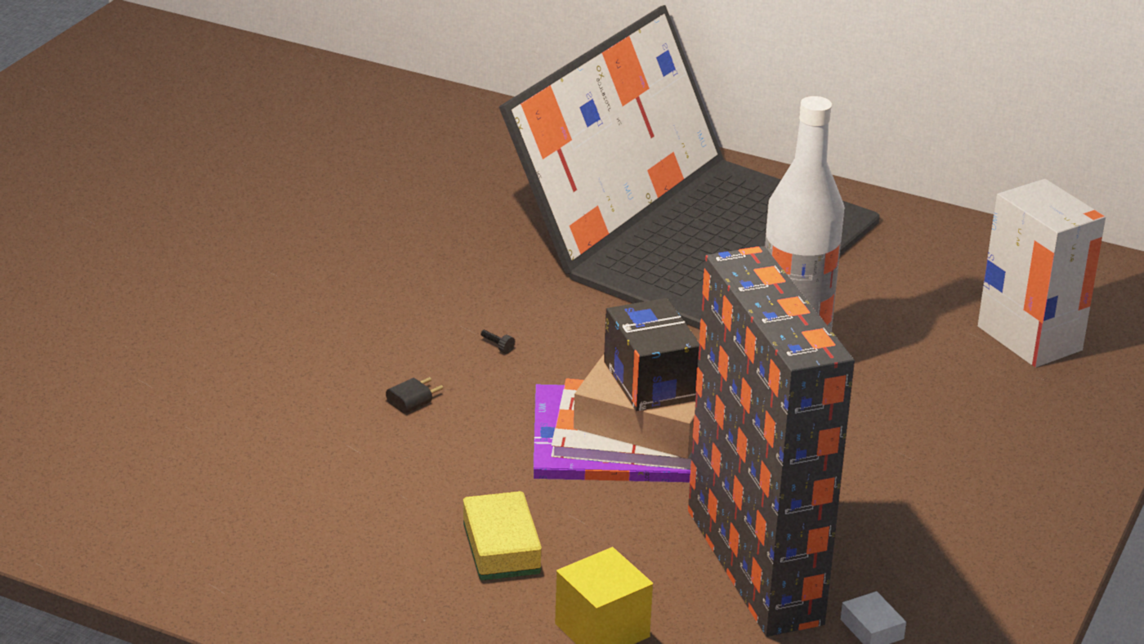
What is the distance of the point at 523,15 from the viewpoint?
112.22 inches

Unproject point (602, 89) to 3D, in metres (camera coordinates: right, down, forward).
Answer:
(0.035, -0.263, 2.613)

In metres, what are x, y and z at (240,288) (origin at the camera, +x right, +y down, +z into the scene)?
(-0.361, -0.037, 2.514)

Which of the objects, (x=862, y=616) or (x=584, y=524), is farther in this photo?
(x=584, y=524)

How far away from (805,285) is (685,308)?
0.189 m

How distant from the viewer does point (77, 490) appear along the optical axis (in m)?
2.199

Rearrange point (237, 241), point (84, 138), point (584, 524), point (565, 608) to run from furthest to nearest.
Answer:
1. point (84, 138)
2. point (237, 241)
3. point (584, 524)
4. point (565, 608)

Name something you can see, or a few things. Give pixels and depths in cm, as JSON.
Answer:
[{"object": "box", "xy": [768, 438], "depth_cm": 196.6}, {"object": "block", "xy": [873, 619], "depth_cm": 204.1}]

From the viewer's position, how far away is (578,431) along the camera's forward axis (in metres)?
2.258

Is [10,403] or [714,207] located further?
[714,207]

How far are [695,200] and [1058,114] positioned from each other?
42.2cm

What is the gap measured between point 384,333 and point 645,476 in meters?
0.369

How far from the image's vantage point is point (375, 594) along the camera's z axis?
6.830 ft

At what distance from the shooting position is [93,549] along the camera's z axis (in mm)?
2125

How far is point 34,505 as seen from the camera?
85.76 inches

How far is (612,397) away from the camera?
223.3 cm

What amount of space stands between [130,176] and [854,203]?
851mm

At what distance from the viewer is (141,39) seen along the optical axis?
3.023m
